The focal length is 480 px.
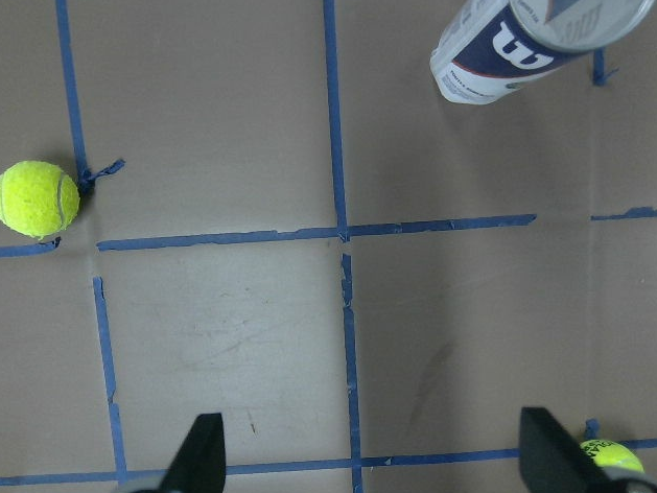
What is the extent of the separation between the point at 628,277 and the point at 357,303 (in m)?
0.27

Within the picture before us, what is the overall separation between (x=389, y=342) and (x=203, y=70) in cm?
31.1

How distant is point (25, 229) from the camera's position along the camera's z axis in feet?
1.35

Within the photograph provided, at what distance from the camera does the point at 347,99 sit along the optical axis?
1.458 ft

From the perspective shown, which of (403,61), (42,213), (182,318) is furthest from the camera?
(182,318)

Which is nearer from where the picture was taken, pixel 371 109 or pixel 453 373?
pixel 371 109

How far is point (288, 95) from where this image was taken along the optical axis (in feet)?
1.46

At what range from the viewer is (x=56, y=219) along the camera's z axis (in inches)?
16.42

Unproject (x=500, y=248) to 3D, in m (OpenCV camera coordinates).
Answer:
(0.166, 0.002, 0.464)

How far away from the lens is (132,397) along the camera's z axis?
0.49 metres

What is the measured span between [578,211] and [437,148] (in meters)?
0.15

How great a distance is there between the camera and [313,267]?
0.47 meters

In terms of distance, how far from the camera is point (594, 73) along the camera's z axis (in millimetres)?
440

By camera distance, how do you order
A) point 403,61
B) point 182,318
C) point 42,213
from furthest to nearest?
point 182,318
point 403,61
point 42,213

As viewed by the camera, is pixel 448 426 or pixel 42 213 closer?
pixel 42 213

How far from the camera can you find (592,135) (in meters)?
0.45

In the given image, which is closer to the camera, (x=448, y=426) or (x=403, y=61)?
(x=403, y=61)

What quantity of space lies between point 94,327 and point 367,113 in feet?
1.10

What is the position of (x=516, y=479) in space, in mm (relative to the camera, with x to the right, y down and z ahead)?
(195, 243, 499)

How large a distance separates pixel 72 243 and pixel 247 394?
22.4cm

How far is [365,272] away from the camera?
468 millimetres

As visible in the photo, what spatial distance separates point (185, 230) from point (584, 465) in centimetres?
40.8

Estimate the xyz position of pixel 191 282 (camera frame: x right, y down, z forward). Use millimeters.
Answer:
(-133, 35, 470)
